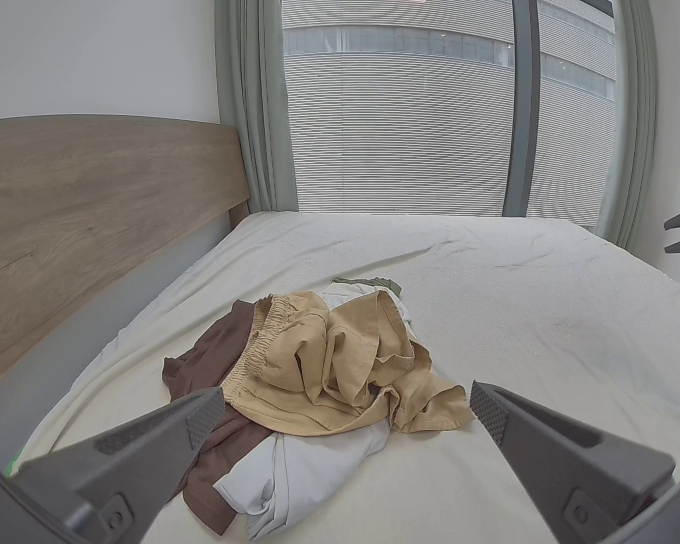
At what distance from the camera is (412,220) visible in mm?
1267

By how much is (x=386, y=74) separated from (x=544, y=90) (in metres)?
0.953

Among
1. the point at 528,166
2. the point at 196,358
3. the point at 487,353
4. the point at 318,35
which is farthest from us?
the point at 528,166

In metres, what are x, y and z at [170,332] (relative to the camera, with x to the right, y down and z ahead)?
(-0.353, 0.130, 0.489)

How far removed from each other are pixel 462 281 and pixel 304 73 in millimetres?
1327

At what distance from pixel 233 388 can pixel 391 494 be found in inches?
9.54

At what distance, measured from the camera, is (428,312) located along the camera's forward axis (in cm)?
58.7

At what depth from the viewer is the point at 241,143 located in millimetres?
1231

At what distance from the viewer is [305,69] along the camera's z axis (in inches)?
46.95

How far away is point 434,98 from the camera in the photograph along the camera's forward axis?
1.249 metres

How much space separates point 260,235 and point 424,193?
98.7 cm

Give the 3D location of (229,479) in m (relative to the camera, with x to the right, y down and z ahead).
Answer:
(-0.115, 0.219, 0.224)

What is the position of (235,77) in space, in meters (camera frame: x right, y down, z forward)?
(-0.522, -0.957, 1.057)

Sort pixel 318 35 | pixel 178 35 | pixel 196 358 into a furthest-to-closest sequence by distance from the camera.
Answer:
1. pixel 318 35
2. pixel 178 35
3. pixel 196 358

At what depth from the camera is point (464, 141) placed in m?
1.349

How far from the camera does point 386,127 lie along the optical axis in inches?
52.28

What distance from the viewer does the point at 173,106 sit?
0.773 meters

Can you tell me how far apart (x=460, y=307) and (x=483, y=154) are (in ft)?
4.084

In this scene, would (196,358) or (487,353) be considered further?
(487,353)

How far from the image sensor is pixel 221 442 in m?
0.284

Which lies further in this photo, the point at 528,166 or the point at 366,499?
the point at 528,166

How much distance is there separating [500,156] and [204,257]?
66.09 inches

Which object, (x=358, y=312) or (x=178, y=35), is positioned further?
(x=178, y=35)
